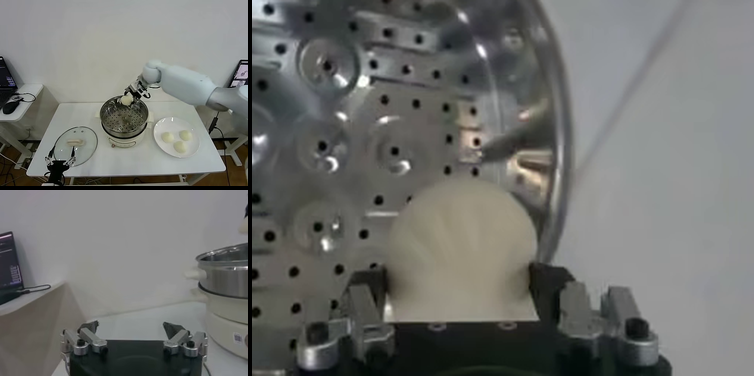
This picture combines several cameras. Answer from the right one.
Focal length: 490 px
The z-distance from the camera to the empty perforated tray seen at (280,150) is 282 millimetres.
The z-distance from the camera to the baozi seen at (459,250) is 234 millimetres.
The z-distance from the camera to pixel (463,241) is 234 millimetres.
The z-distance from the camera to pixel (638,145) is 615 millimetres.
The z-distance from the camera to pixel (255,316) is 283 millimetres.
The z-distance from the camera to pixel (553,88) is 327 millimetres.
